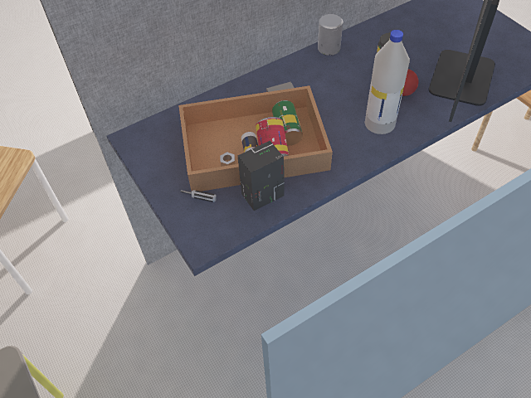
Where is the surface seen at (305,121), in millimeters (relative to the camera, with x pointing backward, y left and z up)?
(-1625, -117, 226)

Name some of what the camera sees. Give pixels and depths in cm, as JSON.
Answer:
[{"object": "can", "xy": [289, 121], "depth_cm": 153.6}]

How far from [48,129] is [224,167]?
73.67 inches

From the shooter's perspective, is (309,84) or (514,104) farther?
(514,104)

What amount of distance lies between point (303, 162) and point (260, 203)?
0.161 metres

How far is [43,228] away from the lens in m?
2.582

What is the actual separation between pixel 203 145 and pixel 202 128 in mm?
66

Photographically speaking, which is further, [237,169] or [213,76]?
[213,76]

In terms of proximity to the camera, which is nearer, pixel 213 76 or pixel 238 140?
pixel 238 140

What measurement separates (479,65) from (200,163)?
928 mm

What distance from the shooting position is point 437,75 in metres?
1.714

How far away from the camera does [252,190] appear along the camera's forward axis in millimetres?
1372

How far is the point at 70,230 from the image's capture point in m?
2.569

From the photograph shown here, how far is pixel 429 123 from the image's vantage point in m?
1.608

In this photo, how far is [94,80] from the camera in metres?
1.636

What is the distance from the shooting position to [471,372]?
6.958 ft

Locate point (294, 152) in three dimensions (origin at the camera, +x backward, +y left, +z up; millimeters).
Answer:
(-1554, -80, 128)

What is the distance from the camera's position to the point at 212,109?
5.247 ft
